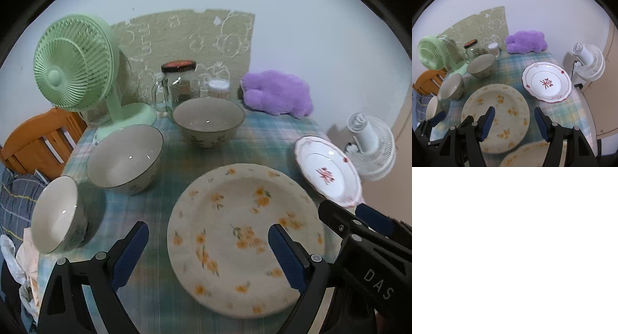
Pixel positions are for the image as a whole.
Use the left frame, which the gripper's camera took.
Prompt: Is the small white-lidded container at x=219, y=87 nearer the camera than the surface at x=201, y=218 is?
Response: Nope.

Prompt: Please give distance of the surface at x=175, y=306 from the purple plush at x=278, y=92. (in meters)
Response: 0.487 meters.

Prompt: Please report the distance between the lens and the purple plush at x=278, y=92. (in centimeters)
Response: 33.9 centimeters.

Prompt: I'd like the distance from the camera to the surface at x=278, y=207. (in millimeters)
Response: 215 millimeters.

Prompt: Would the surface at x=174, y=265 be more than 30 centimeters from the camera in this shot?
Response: Nope.

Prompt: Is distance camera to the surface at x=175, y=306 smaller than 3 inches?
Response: Nope.

